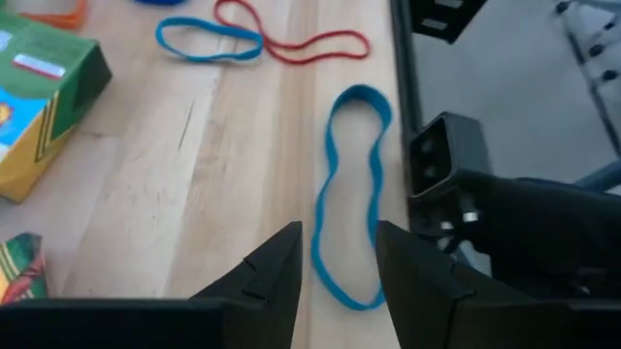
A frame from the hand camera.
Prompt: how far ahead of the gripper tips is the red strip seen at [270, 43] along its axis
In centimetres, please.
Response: approx. 17.0 centimetres

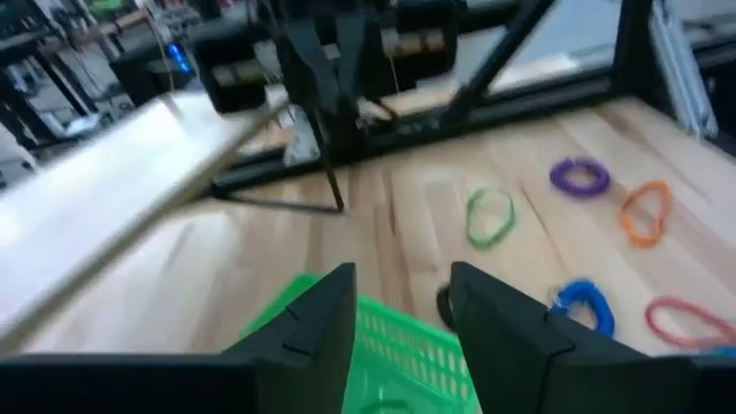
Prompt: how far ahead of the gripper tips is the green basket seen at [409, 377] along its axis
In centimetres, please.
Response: approx. 10.0 centimetres

